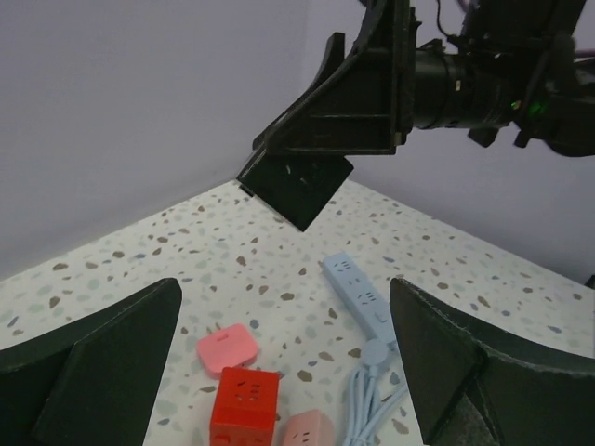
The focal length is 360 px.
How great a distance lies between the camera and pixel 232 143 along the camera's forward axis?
80.0 cm

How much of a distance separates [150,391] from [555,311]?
675mm

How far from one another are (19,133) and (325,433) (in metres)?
0.513

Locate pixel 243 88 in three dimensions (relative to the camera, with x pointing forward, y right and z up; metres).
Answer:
(0.749, -0.125, 0.285)

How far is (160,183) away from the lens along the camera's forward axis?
684 mm

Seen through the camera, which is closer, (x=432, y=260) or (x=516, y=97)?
(x=516, y=97)

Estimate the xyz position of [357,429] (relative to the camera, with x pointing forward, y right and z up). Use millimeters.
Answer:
(390, 59, -221)

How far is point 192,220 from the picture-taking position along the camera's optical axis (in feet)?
2.151

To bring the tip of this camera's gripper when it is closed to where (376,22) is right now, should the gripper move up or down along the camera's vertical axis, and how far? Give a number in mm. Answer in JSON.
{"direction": "up", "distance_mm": 146}

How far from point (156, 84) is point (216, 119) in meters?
0.158

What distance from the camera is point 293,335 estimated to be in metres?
0.483

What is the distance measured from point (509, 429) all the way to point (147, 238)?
61.0 cm

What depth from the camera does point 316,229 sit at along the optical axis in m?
0.692

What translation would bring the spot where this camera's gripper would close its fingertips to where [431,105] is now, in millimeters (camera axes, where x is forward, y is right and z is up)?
(113, 101, 112)

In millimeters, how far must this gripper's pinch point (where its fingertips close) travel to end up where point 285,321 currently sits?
369

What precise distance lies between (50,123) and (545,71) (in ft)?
1.848

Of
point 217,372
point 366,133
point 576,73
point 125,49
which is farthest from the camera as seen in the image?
point 125,49

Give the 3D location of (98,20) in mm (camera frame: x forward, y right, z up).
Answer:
(474, -272, 271)

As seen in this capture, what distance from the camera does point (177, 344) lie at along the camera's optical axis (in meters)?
0.447

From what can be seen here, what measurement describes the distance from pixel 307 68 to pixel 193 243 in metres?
0.527

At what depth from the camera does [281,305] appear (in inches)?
20.63

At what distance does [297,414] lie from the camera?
1.214 ft

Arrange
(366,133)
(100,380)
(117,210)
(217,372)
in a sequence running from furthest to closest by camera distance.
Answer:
(117,210)
(217,372)
(366,133)
(100,380)

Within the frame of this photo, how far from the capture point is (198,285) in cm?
53.1

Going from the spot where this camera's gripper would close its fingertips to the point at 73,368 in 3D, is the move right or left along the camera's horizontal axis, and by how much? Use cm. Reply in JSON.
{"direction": "left", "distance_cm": 4.2}

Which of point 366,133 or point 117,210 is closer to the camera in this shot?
point 366,133
